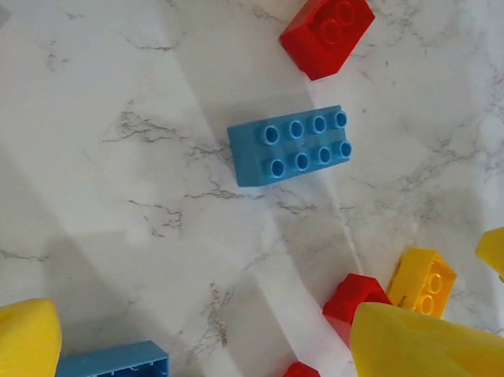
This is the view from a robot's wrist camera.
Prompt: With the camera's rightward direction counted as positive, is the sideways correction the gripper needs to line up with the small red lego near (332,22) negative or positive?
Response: positive

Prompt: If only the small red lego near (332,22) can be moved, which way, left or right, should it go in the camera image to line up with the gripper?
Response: left

